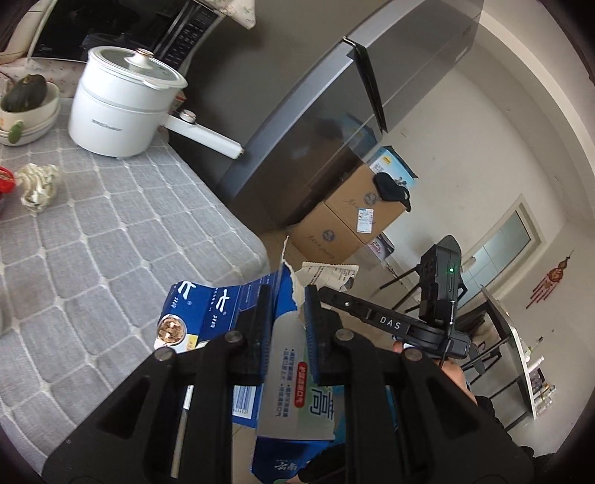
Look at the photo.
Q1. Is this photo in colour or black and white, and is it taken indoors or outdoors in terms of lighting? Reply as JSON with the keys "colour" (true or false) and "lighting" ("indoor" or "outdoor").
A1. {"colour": true, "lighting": "indoor"}

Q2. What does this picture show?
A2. A tilted view of a room shows black gripper jaws around torn blue and white packaging, beside a surface covered with a grey checked cloth that has a white electric pot on it.

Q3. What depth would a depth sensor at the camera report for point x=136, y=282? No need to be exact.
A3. Close to 25 cm.

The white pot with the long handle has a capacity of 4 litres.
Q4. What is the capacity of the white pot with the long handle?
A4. 4 litres

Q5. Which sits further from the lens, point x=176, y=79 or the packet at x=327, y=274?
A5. Point x=176, y=79 sits farther back.

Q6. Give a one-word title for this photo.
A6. Unpacking

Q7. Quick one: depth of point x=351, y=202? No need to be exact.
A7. Looks like 113 cm.

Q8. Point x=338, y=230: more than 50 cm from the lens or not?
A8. yes

